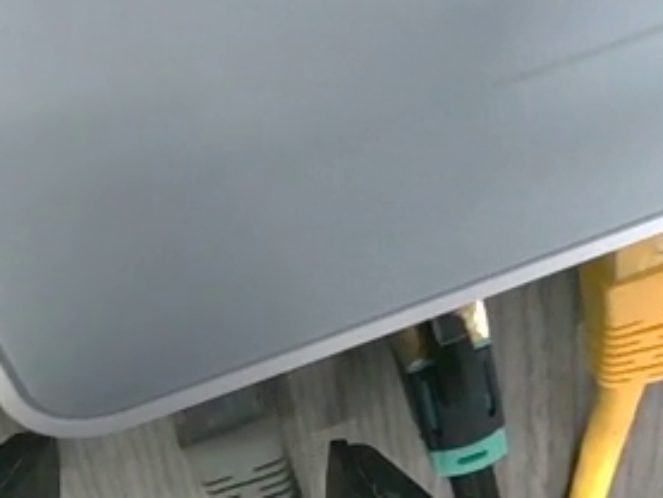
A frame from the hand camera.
distance from camera to the surface at x=472, y=223: 11.6 centimeters
the surface at x=211, y=470 vs the surface at x=96, y=345 farther: the surface at x=211, y=470
range to the surface at x=429, y=94: 10.7 centimeters
the surface at x=68, y=228 depth estimate: 10.2 centimeters
estimated depth of the surface at x=451, y=92: 10.7 centimeters
the surface at x=376, y=199 distance to camera: 11.1 centimeters
dist the surface at x=96, y=345 to the surface at x=451, y=92: 4.6 centimeters
real distance the surface at x=472, y=223 to the surface at x=376, y=199: 1.2 centimeters
